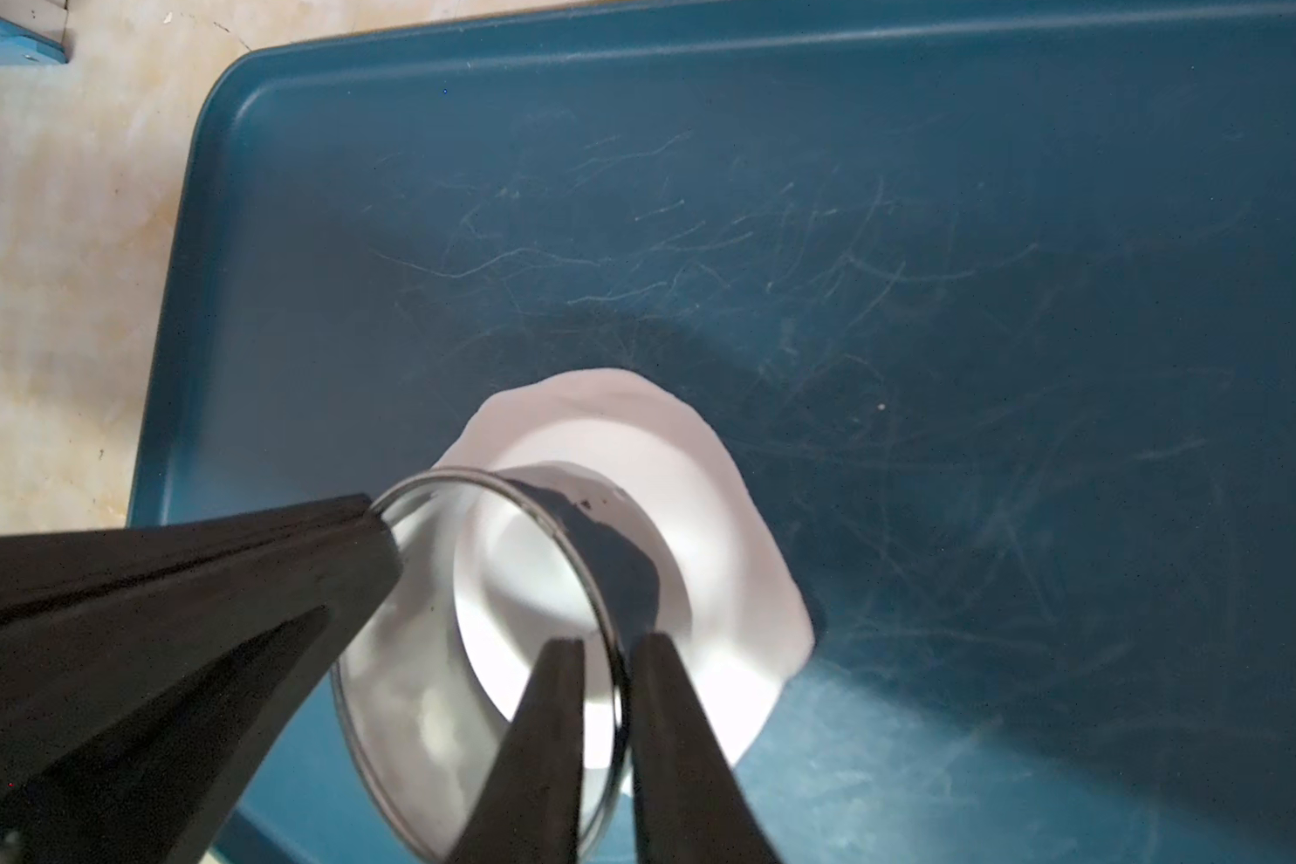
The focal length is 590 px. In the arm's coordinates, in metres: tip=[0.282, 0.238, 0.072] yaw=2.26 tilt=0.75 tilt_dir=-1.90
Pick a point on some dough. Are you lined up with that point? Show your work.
Dough: at (709, 539)
Going straight down, the gripper lands at: (696, 607)
Gap right in the image ≈ 0.003 m
Gap up in the image ≈ 0.014 m
Image right, in the arm's axes = (cos(yaw), sin(yaw)) = (cos(2.26), sin(2.26)) = (-0.636, 0.772)
Image up, in the arm's axes = (-sin(yaw), cos(yaw)) = (-0.772, -0.636)
Move = gap right · image right + gap up · image up = 0.003 · (-0.636, 0.772) + 0.014 · (-0.772, -0.636) = (-0.013, -0.007) m
New position = tip + move = (0.282, 0.238) + (-0.013, -0.007) = (0.269, 0.231) m
Distance to move = √((-0.013)² + (-0.007)²) = 0.015 m
Lined up (within 0.02 m)? 0.015 < 0.02, so yes
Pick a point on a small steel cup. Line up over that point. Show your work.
Small steel cup: at (408, 678)
Going straight down, the gripper lands at: (696, 607)
Gap right in the image ≈ -0.060 m
Gap up in the image ≈ -0.015 m
Image right, in the arm's axes = (cos(yaw), sin(yaw)) = (cos(2.26), sin(2.26)) = (-0.636, 0.772)
Image up, in the arm's axes = (-sin(yaw), cos(yaw)) = (-0.772, -0.636)
Move = gap right · image right + gap up · image up = -0.060 · (-0.636, 0.772) + (-0.015) · (-0.772, -0.636) = (0.050, -0.037) m
New position = tip + move = (0.282, 0.238) + (0.050, -0.037) = (0.332, 0.201) m
Distance to move = √(0.050² + (-0.037)²) = 0.062 m
Lined up before the move (within 0.02 m)? 0.062 ≥ 0.02, so no
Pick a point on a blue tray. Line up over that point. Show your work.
Blue tray: at (1025, 196)
Going straight down, the gripper lands at: (696, 607)
Gap right in the image ≈ 0.073 m
Gap up in the image ≈ 0.085 m
Image right, in the arm's axes = (cos(yaw), sin(yaw)) = (cos(2.26), sin(2.26)) = (-0.636, 0.772)
Image up, in the arm's axes = (-sin(yaw), cos(yaw)) = (-0.772, -0.636)
Move = gap right · image right + gap up · image up = 0.073 · (-0.636, 0.772) + 0.085 · (-0.772, -0.636) = (-0.112, 0.002) m
New position = tip + move = (0.282, 0.238) + (-0.112, 0.002) = (0.170, 0.240) m
Distance to move = √((-0.112)² + 0.002²) = 0.112 m
Lined up before the move (within 0.02 m)? 0.112 ≥ 0.02, so no
